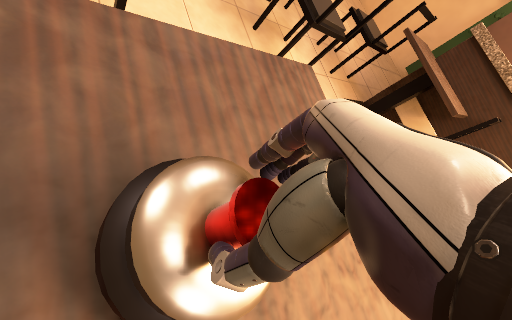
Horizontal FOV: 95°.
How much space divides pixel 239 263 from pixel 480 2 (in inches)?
220.54

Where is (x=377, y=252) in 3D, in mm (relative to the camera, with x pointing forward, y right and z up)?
(61, 31, -24)

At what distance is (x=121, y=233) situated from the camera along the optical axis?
16.1cm

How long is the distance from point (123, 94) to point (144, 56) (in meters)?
0.06

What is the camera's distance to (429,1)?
415.0cm

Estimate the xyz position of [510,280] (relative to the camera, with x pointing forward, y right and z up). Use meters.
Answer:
(0.036, 0.039, -0.019)

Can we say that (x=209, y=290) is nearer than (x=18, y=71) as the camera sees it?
Yes

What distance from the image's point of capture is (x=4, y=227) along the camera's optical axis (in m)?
0.16

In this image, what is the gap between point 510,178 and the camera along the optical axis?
5.0cm

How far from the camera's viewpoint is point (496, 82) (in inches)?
75.33

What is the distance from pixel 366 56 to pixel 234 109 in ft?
13.30

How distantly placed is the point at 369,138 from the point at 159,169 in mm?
169

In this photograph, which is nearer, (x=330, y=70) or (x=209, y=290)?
(x=209, y=290)

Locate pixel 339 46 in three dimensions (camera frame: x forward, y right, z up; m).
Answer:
(2.830, 1.000, 1.359)

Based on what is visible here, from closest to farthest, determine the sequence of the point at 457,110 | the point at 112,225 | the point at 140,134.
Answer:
the point at 112,225
the point at 140,134
the point at 457,110

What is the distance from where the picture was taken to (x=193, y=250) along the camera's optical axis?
0.15 m

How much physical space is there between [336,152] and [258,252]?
0.05 meters

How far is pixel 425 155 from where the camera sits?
2.35 inches

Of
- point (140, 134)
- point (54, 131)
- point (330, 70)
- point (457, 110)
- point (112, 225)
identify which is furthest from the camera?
point (330, 70)

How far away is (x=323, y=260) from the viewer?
32.3 centimetres

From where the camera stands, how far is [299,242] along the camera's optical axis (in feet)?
0.28

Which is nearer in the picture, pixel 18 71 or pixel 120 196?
pixel 120 196

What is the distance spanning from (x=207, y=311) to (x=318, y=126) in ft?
0.42
